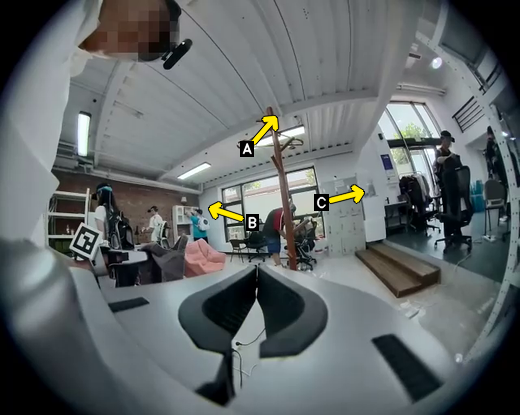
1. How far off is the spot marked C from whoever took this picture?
2.71 m
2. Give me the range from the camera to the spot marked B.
4.66 m
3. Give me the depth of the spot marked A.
0.60 m
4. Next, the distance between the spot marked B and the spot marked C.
5.01 m
